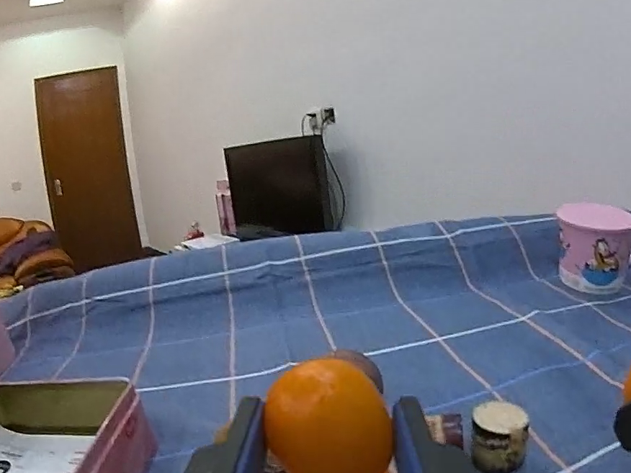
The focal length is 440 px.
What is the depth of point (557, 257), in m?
0.510
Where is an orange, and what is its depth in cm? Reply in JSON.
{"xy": [327, 418], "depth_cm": 10.7}
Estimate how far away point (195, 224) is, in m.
3.188
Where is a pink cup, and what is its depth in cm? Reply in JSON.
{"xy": [599, 233], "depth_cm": 40.3}
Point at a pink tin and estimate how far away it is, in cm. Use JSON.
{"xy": [75, 399], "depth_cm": 26.6}
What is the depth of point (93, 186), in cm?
382.3
